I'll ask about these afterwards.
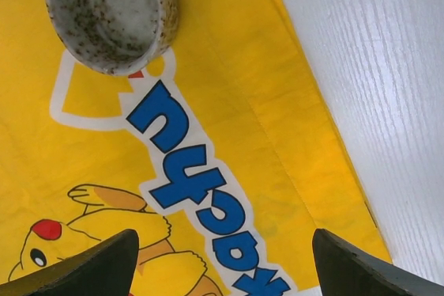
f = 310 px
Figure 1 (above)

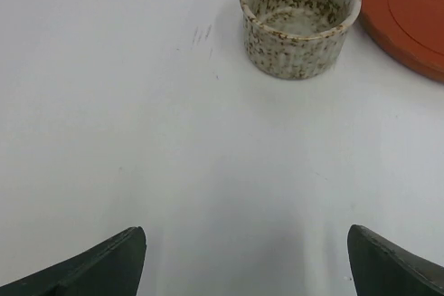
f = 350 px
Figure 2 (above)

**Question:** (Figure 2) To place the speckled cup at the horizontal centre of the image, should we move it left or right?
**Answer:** Left.

